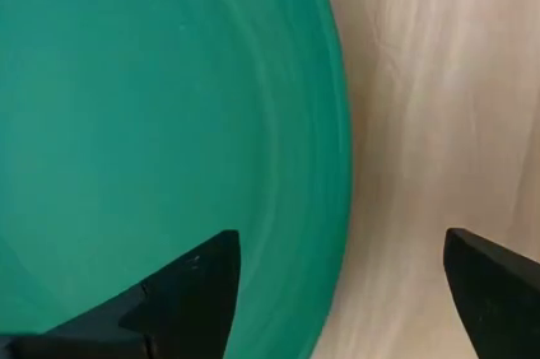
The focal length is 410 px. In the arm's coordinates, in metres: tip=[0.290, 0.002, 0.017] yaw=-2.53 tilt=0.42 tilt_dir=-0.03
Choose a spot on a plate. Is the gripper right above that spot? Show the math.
Plate: at (121, 120)
Spot straight below the gripper: (361, 236)
Gap right in the image ~ -0.091 m
Gap up in the image ~ 0.039 m
Image right, in the arm's axes = (cos(yaw), sin(yaw)) = (cos(-2.53), sin(-2.53)) = (-0.819, -0.574)
Image up, in the arm's axes = (-sin(yaw), cos(yaw)) = (0.574, -0.819)
Move = gap right * image right + gap up * image up = -0.091 * (-0.819, -0.574) + 0.039 * (0.574, -0.819) = (0.097, 0.020) m
New position = tip + move = (0.290, 0.002) + (0.097, 0.020) = (0.387, 0.022) m
Length of the move = sqrt(0.097**2 + 0.020**2) = 0.099 m
Lined up (within 0.02 m)? 0.099 >= 0.02, so no
